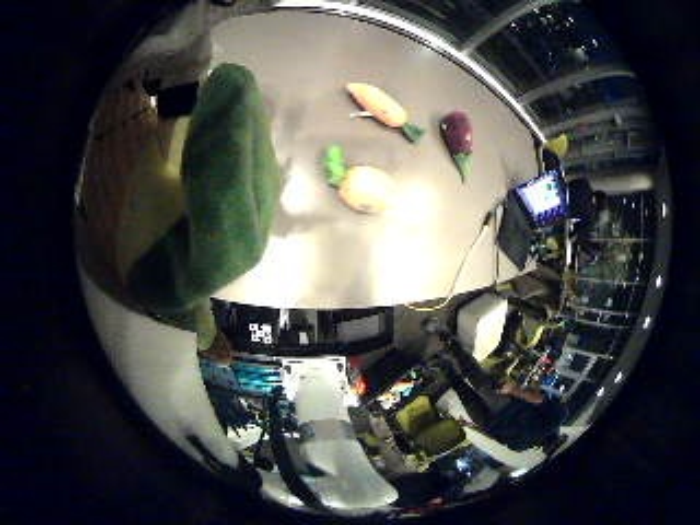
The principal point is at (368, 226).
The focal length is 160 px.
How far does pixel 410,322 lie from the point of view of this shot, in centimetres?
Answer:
roughly 115.1cm
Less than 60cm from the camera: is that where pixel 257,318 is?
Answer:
yes
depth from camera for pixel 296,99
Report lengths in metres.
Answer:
roughly 0.308m
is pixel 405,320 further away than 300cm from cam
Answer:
no
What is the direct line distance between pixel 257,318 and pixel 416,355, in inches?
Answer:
roughly 55.7in
